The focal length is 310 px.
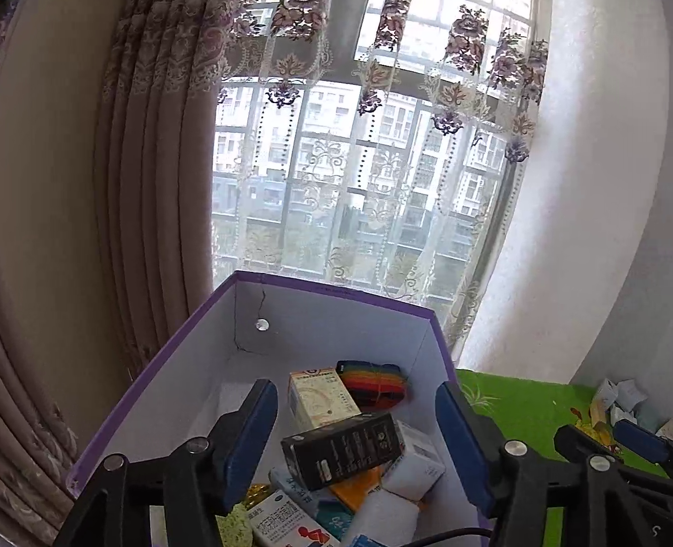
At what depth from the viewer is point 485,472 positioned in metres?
0.062

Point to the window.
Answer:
(361, 158)

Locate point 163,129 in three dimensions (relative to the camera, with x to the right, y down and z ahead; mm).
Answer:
(-328, -278, 477)

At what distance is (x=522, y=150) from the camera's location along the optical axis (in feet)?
1.865

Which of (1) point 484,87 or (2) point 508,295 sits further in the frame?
(2) point 508,295

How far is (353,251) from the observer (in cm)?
76.1

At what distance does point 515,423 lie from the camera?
1.090ft

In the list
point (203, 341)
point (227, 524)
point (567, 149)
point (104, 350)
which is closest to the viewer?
point (227, 524)

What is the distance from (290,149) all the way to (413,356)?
0.531m

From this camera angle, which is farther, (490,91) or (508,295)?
(508,295)

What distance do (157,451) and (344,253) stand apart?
624 millimetres

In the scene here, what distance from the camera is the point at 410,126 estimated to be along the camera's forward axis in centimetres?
62.0

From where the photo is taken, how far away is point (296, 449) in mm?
188

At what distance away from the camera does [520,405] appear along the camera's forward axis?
1.201 feet

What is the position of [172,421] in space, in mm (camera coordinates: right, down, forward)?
(-149, 126, 225)

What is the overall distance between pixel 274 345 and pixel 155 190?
412mm

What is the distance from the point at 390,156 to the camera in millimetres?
657

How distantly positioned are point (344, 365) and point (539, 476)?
31.6 cm
